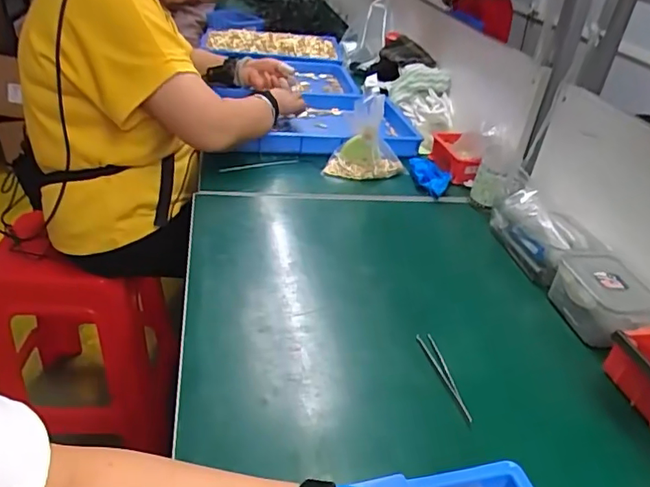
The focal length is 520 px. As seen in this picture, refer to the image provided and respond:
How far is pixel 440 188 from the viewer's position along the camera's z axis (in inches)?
37.20

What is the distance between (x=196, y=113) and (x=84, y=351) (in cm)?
105.6

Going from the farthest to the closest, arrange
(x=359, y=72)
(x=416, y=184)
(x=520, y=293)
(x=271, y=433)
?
1. (x=359, y=72)
2. (x=416, y=184)
3. (x=520, y=293)
4. (x=271, y=433)

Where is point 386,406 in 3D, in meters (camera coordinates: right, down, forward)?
(0.064, 0.170, 0.530)

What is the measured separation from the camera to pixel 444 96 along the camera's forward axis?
1.237 meters

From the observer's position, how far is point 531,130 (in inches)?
36.05

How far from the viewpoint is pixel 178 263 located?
111.8 cm

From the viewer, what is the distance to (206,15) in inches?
81.86

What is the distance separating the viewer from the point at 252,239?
767 mm

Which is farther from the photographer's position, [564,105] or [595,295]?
[564,105]

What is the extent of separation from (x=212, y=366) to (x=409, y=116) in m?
0.863

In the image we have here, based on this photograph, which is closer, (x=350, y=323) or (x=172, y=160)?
(x=350, y=323)

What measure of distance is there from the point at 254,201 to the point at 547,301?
475 mm

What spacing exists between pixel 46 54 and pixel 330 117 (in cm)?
59.7

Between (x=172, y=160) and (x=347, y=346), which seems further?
(x=172, y=160)

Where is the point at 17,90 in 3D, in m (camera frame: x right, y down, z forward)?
(-1.410, -0.696, 2.402)

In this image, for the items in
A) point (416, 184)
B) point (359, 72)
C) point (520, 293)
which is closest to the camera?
point (520, 293)

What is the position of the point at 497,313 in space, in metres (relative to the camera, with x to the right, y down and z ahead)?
(0.252, 0.102, 0.756)

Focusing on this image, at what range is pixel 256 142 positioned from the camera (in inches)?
39.74

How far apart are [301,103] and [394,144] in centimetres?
23.6

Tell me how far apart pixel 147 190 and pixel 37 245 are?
31.5cm

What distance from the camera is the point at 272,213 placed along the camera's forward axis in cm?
83.4

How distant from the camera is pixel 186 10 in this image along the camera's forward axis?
2107 millimetres
